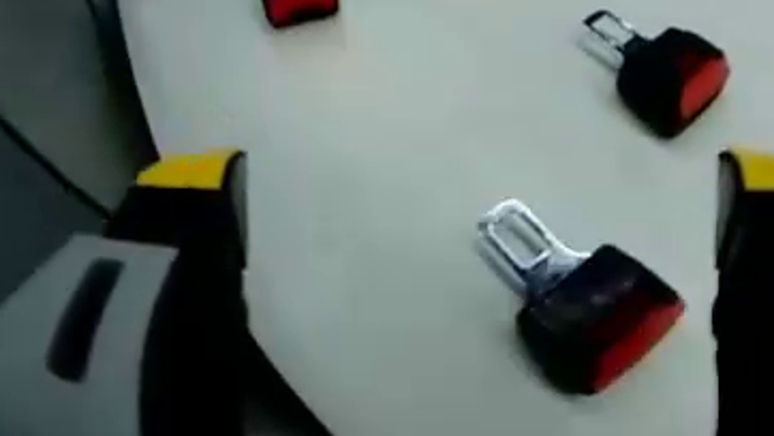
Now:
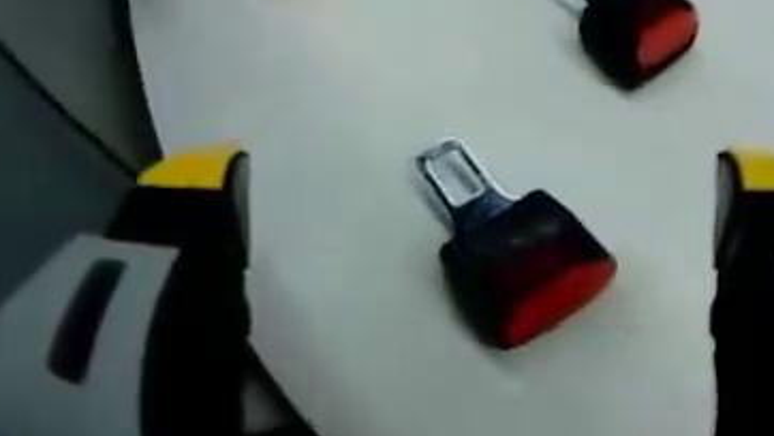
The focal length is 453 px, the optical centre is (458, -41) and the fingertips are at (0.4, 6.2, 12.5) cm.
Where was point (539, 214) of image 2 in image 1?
[616, 271]
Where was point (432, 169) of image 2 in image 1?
[496, 234]
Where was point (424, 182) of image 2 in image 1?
[488, 248]
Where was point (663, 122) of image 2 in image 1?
[702, 167]
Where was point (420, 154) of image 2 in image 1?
[480, 220]
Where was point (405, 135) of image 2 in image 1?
[453, 195]
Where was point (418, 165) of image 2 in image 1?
[479, 231]
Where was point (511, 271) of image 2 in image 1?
[595, 328]
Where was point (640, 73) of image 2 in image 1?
[680, 123]
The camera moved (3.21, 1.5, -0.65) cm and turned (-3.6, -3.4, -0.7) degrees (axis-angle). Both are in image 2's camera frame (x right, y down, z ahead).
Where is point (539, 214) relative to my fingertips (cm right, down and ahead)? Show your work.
Match in image 1: (616, 271)
Lens distortion: too large to triangulate
Depth by eye ≈ 13.2 cm
Right of the camera ≈ 2.7 cm
Down from the camera ≈ 8.5 cm
Offset = (right, down, depth) - fingertips = (2.7, 8.5, 13.2) - (0.4, 6.2, 12.5) = (2.3, 2.3, 0.7) cm
Would closing now pinch that exact spot? no
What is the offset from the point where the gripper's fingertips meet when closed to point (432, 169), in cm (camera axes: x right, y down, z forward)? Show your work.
Match in image 1: (496, 234)
Lens distortion: large, but it mostly cancels out here
Corrected for the turn = (496, 234) rotated by (3.6, 3.4, 0.7) degrees = (518, 199)
Disparity in x = 518 - 432 = 86 px
Pixels from centre = 518 - 458 = 60 px
Depth = (focal length · move right - pixels from centre · move ahead) / disparity = (453 · 3.21 - 60 · (-0.65)) / 86 = (1454.13 - (-39)) / 86 = 1493.13 / 86 = 17.4 cm
Right of the camera ≈ -1.1 cm
Down from the camera ≈ 8.8 cm
Offset = (right, down, depth) - fingertips = (-1.1, 8.8, 17.4) - (0.4, 6.2, 12.5) = (-1.5, 2.6, 4.9) cm
Would closing now pinch that exact spot? no
